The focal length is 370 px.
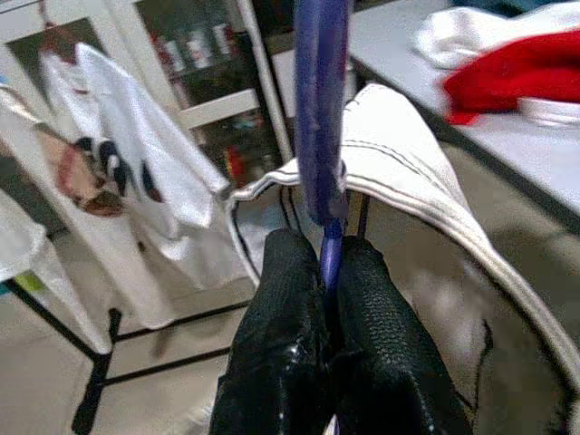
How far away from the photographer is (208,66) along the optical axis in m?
1.105

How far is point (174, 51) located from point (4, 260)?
752 millimetres

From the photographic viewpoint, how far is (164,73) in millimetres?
1043

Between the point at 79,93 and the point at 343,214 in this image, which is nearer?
the point at 343,214

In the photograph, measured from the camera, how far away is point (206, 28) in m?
1.050

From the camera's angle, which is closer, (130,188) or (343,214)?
(343,214)

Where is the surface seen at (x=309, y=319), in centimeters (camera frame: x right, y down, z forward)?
(0.3, 1.8, 6.2)

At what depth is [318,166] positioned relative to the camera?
0.216 ft

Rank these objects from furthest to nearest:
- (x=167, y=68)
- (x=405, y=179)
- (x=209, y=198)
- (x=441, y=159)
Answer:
(x=167, y=68)
(x=209, y=198)
(x=441, y=159)
(x=405, y=179)

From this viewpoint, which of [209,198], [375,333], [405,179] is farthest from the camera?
[209,198]

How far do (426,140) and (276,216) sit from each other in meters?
0.065

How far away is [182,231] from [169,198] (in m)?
0.134

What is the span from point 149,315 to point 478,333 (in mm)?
831

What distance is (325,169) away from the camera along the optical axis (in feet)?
0.218

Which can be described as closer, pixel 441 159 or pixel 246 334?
pixel 246 334

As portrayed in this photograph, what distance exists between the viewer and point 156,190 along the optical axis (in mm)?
672

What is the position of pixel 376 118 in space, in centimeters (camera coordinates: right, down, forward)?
(3.4, -3.7, 14.3)

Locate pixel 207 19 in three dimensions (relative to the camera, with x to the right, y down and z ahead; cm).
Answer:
(-23.2, -55.1, 103.6)

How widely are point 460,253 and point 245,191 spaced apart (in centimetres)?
6.5

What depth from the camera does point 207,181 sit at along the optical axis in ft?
1.958

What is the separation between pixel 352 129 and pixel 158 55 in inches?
41.76

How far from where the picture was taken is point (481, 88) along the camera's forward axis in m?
0.269

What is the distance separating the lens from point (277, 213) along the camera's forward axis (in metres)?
0.122
